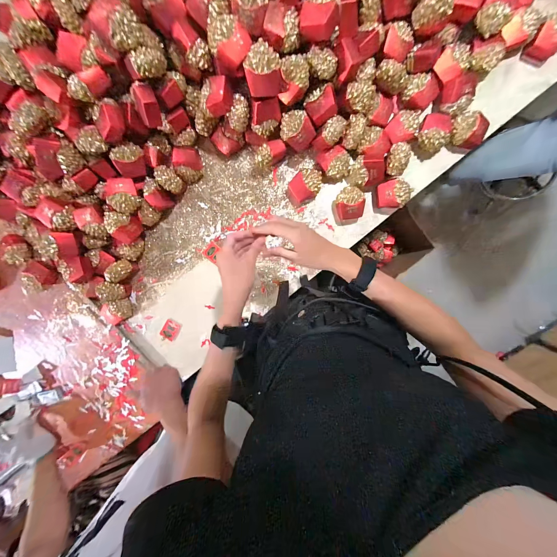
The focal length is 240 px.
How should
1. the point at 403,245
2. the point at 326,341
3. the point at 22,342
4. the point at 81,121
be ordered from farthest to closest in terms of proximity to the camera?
the point at 403,245 → the point at 22,342 → the point at 81,121 → the point at 326,341

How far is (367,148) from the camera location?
0.57m

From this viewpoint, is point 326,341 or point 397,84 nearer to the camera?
point 326,341

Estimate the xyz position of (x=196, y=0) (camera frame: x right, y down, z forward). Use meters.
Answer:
(-0.156, -0.527, 0.451)

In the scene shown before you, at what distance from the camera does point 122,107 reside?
523 mm

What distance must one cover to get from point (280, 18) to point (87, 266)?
728 mm

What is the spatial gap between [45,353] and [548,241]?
7.395 feet

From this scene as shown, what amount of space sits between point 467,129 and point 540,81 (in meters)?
0.25

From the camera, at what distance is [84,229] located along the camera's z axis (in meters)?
0.61

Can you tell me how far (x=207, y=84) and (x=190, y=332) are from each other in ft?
2.06

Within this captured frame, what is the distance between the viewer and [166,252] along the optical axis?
688 millimetres

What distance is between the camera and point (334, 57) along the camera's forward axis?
505 millimetres

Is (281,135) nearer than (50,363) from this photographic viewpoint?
Yes

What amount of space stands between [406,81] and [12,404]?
1.50 metres

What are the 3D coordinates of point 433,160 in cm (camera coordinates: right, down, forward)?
(40.0, -30.3, 61.3)

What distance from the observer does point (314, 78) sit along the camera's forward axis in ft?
1.70

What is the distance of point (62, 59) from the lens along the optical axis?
1.618ft

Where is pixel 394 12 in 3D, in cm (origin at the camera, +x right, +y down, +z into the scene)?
(24.9, -57.0, 51.0)

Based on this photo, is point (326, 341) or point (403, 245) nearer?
point (326, 341)

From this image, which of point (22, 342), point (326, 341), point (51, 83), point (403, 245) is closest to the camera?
point (326, 341)

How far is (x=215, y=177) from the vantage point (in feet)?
2.11

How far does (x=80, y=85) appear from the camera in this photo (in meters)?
0.48

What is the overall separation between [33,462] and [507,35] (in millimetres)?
1714
